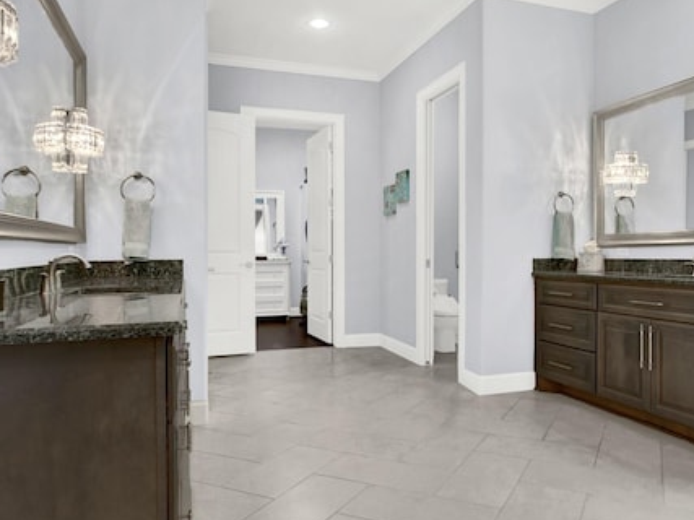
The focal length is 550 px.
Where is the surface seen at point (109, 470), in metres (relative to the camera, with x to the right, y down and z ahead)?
(-0.53, 0.48, 1.33)

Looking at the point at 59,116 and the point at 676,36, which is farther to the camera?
the point at 676,36

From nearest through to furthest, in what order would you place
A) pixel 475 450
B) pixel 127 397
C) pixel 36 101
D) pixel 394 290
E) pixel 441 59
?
pixel 127 397 < pixel 36 101 < pixel 475 450 < pixel 441 59 < pixel 394 290

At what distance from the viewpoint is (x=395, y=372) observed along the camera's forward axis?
4.60m

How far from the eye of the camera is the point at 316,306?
6426mm

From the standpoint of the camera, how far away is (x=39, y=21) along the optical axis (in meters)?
2.39

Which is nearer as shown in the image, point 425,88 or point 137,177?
point 137,177

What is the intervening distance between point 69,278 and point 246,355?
2.62 m

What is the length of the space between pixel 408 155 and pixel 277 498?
3.53 meters

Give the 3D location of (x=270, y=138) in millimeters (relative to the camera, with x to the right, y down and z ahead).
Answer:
(-1153, -1887, 8865)

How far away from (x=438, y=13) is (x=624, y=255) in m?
2.41

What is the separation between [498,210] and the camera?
3876 millimetres

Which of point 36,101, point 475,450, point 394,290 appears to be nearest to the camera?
point 36,101

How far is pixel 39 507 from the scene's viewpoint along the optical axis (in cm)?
129

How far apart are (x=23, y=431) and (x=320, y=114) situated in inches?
193

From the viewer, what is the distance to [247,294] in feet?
17.8

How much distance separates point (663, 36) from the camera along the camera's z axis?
348cm

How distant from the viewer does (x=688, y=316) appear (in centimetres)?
270

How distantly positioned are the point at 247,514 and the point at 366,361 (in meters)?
2.92

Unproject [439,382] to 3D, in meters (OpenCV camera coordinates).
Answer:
(0.73, 0.95, 4.24)

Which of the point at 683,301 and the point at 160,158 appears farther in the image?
the point at 160,158

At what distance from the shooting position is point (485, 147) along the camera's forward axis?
12.6 ft

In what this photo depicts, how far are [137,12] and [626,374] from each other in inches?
141
